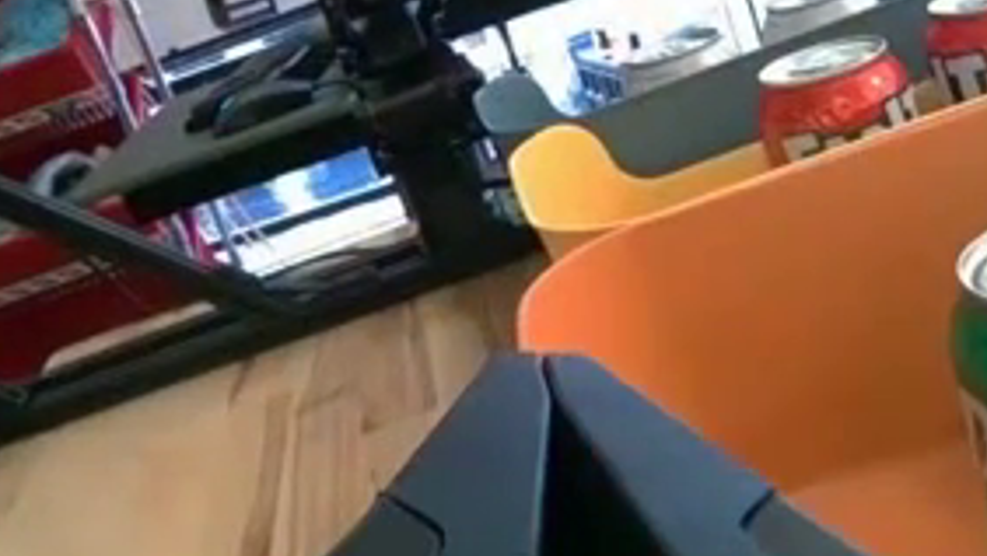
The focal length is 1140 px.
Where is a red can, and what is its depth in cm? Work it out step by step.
Location: (831, 85)
Edges: (761, 117), (901, 70)
Size in pixels = √((901 - 761)² + (117 - 70)²) = 148 px
Physical size ≈ 5.8 cm
Depth = focal length · physical size / size in pixels = 1140 · 5.8 / 148 = 44.7 cm
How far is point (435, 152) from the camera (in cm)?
76.4
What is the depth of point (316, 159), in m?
1.263
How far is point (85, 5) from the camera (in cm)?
246.7
